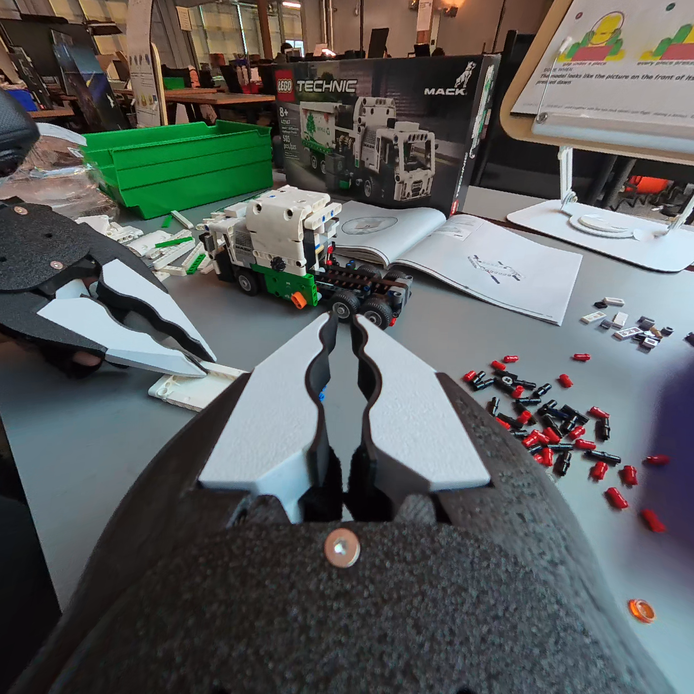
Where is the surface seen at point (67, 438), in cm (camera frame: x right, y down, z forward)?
(-18.9, 6.2, 19.7)

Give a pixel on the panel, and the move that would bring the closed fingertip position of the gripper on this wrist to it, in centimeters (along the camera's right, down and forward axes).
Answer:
(188, 390), offset (-12.1, 4.9, 7.1)

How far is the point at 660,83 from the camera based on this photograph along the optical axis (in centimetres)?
29.3

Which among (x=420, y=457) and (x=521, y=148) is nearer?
(x=420, y=457)

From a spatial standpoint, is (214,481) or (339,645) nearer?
(339,645)

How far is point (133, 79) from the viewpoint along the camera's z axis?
1013 millimetres

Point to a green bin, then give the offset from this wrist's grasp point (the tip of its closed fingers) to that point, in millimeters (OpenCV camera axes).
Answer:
[179, 165], offset (-277, -286, 332)

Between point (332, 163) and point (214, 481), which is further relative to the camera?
point (332, 163)

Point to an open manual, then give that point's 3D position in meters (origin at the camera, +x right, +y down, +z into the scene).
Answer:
[470, 259], at (0.149, -0.106, 0.353)

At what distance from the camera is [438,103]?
1.268ft

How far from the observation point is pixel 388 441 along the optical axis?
0.073m

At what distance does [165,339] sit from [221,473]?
247mm

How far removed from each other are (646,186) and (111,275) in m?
3.773

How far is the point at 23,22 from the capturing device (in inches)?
155.61

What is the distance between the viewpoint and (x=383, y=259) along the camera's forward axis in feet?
1.154

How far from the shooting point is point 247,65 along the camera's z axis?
466.0cm

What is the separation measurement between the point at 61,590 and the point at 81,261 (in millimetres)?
192

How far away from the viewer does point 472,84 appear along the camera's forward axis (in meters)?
0.356

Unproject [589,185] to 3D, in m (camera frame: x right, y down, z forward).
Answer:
(0.895, -0.595, 1.073)

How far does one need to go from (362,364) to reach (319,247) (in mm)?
201

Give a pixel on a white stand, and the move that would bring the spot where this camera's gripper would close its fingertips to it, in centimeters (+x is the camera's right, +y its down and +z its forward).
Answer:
[600, 225], offset (36.4, -15.8, 26.4)
